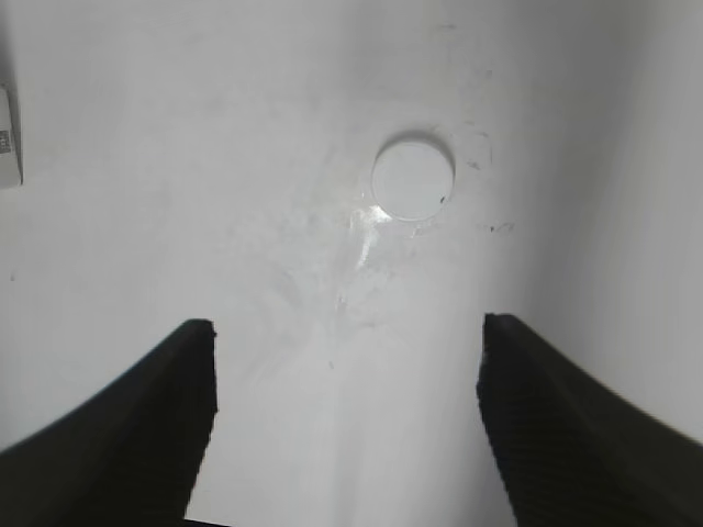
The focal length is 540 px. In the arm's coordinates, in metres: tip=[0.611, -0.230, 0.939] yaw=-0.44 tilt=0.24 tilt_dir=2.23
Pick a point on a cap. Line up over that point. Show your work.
Cap: pixel (413, 181)
Where the gripper would land: (408, 203)
Offset right in the image ≈ 0.002 m
Offset up in the image ≈ 0.011 m
Image right, in the arm's axes = (cos(yaw), sin(yaw)) = (cos(-0.44), sin(-0.44)) = (0.905, -0.426)
Image up, in the arm's axes = (-sin(yaw), cos(yaw)) = (0.426, 0.905)
Move = offset right · image right + offset up · image up = 0.002 · (0.905, -0.426) + 0.011 · (0.426, 0.905) = (0.006, 0.009) m
Target = tip + move = (0.611, -0.230) + (0.006, 0.009) = (0.617, -0.221) m
Distance to move = √(0.006² + 0.009²) = 0.011 m
Lined up to begin with (within 0.02 m)? 0.011 < 0.02, so yes
